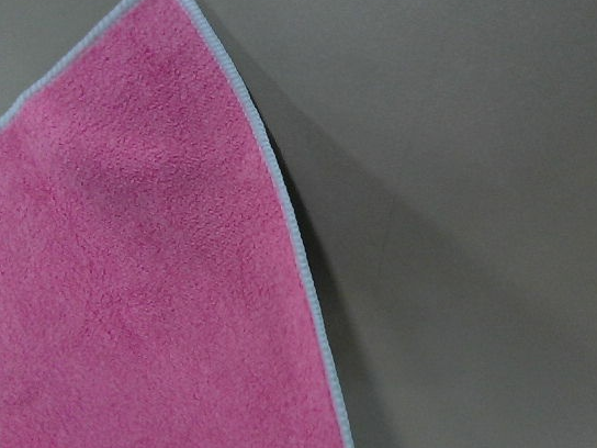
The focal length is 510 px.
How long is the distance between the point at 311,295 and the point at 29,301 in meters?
0.163

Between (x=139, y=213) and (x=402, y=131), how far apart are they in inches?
5.27

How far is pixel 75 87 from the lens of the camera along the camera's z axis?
0.258m

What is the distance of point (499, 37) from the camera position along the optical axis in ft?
0.635

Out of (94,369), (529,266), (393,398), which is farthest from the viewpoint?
(94,369)

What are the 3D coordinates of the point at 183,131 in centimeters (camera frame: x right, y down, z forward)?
(-5.4, -4.4, 24.1)

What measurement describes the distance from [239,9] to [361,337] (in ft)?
0.517

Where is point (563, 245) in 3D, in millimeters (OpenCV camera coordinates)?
(104, 8, 196)

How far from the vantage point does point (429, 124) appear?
207 mm

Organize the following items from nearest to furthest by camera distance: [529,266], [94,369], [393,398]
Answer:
[529,266]
[393,398]
[94,369]

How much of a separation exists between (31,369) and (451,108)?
0.261 metres

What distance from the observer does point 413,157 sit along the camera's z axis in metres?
0.211

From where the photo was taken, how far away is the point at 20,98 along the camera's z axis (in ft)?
0.881

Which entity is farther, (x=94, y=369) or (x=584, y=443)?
(x=94, y=369)

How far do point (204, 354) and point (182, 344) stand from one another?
0.013 metres

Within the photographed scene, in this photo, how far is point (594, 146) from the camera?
188mm

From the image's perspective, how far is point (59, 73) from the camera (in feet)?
0.852

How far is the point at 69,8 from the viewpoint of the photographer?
254 mm

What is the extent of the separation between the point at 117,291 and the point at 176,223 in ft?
0.164

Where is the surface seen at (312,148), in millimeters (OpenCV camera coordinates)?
(6, -33, 224)

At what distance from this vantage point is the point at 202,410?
253mm

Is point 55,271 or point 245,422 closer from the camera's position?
point 245,422

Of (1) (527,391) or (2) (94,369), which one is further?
(2) (94,369)
